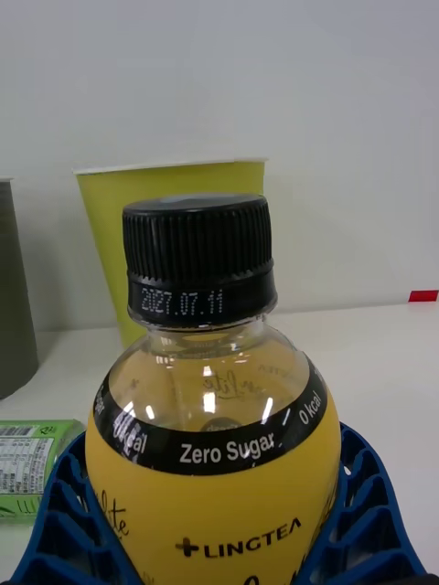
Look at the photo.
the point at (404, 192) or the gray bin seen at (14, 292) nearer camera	The gray bin seen at (14, 292)
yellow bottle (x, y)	(215, 430)
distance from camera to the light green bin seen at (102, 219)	0.335 m
